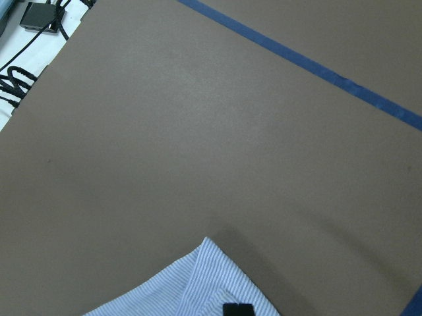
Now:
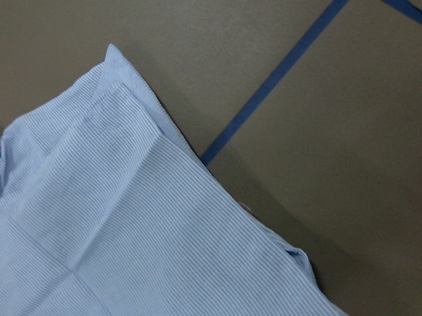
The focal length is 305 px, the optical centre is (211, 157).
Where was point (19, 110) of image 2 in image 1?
[72, 306]
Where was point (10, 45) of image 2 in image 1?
[57, 218]
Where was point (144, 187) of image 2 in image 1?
out of view
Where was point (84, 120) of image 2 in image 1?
out of view
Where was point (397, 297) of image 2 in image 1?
out of view
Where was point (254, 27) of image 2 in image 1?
[387, 220]
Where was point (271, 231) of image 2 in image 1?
out of view
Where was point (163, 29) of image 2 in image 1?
[264, 214]
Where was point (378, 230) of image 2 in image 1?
out of view
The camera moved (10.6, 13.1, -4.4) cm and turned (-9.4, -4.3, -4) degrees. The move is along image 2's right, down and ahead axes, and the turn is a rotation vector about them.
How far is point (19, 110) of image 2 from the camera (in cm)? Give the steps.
In image 1: (72, 306)
Lens distortion: small
Without the rotation = (72, 306) rotated by (9.4, 4.3, 4) degrees = (99, 237)
Disparity in y = 237 - 110 = 127 px
Pixels from centre = 237 - 157 = 80 px
Depth = (focal length * move down - pixels from centre * move ahead) / disparity = (305 * 13.1 - 80 * (-4.4)) / 127 = (3995.5 - (-352)) / 127 = 4347.5 / 127 = 34.2 cm
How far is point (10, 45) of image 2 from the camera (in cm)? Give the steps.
In image 1: (57, 218)
Lens distortion: small
Without the rotation = (57, 218) rotated by (9.4, 4.3, 4) degrees = (85, 156)
Disparity in y = 156 - 45 = 111 px
Pixels from centre = 156 - 157 = -1 px
Depth = (focal length * move down - pixels from centre * move ahead) / disparity = (305 * 13.1 - (-1) * (-4.4)) / 111 = (3995.5 - 4.4) / 111 = 3991.1 / 111 = 36.0 cm
